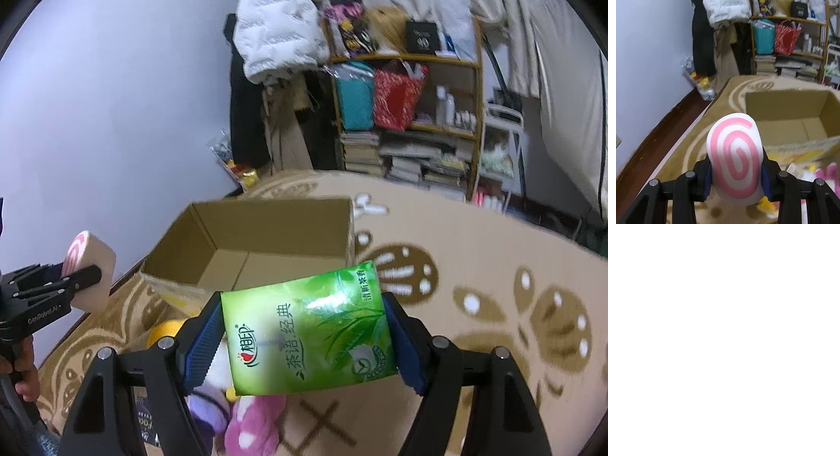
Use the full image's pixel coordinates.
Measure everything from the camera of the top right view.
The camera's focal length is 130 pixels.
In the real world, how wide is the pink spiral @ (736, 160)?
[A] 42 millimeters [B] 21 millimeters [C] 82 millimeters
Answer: A
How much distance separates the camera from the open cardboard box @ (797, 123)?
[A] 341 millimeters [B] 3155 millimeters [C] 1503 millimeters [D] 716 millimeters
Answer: A
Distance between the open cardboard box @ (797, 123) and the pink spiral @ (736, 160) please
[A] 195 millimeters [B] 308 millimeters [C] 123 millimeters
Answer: B
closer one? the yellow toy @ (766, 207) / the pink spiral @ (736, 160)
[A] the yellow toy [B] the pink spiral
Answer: B
